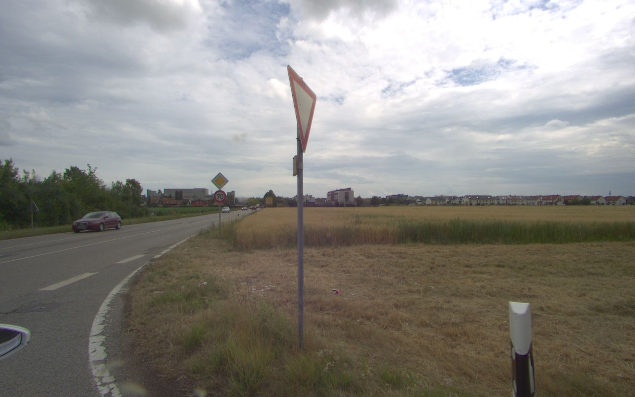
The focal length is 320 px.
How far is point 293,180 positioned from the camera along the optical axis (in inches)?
129

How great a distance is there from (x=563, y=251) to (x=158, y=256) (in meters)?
13.6

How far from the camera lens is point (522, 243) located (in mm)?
14131

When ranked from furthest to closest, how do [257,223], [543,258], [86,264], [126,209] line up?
1. [126,209]
2. [257,223]
3. [543,258]
4. [86,264]

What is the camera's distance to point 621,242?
50.0 feet

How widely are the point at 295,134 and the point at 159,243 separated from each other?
41.2 ft

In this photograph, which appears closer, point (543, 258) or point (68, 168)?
point (543, 258)

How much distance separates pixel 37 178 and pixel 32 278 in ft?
129

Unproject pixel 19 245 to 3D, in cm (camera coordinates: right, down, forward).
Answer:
(-1325, 173, 1442)

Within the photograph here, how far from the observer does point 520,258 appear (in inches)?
411

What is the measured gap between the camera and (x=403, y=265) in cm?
876

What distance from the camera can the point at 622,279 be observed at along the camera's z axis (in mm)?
7769

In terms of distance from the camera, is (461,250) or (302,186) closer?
(302,186)

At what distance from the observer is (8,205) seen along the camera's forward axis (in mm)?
29549

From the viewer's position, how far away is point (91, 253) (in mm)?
11024

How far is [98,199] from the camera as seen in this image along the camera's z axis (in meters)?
43.8

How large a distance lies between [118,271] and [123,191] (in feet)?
172

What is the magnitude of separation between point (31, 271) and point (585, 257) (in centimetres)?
1563

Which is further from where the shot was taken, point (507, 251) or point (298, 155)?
point (507, 251)

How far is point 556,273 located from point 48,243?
2000cm

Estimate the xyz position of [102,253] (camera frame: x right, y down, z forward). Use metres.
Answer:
(-7.26, 1.59, 10.95)

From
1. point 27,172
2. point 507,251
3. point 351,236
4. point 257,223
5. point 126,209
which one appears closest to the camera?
point 507,251

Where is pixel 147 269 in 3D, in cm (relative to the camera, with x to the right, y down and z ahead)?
(-418, 152, 794)
